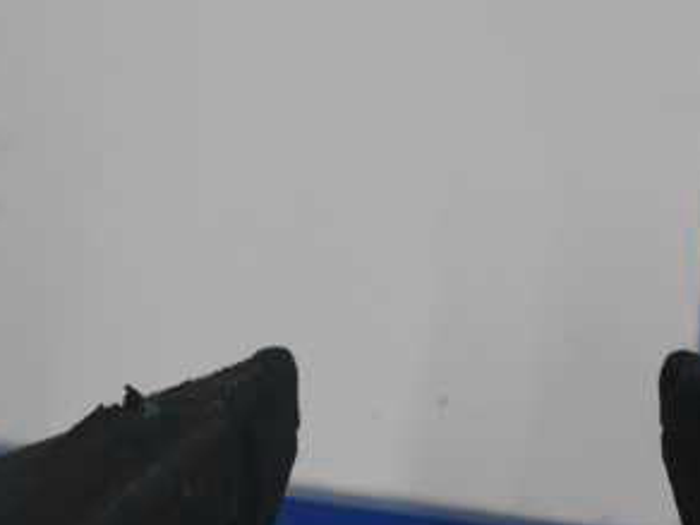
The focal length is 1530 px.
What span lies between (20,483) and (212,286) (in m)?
0.188

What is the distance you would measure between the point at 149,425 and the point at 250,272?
0.172 meters

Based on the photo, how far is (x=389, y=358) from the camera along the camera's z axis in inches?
11.73

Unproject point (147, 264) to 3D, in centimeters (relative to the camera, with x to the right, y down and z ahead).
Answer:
(-4.0, 0.1, 30.6)

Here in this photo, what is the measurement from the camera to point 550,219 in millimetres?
307

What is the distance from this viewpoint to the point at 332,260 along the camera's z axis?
30.6 cm

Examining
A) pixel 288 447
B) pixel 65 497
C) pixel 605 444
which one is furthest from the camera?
pixel 605 444

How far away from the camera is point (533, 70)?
31.9 centimetres

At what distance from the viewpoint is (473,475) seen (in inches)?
11.39

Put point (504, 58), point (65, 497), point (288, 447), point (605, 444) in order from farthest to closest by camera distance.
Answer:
point (504, 58) > point (605, 444) > point (288, 447) > point (65, 497)

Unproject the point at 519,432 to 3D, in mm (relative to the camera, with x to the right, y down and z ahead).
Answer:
(32, 33, 292)

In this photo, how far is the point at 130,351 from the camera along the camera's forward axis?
0.300 metres

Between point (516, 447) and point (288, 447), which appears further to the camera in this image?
point (516, 447)

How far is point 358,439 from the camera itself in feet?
0.960

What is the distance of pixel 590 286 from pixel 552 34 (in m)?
0.057

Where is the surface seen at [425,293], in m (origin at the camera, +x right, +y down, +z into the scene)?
(0.015, 0.006, 0.302)

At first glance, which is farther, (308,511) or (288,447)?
(308,511)

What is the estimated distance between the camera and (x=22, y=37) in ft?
1.065

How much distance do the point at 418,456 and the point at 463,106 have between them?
0.245 ft

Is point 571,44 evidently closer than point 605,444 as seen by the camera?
No

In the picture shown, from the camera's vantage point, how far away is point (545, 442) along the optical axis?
0.955ft

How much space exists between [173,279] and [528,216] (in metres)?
0.072
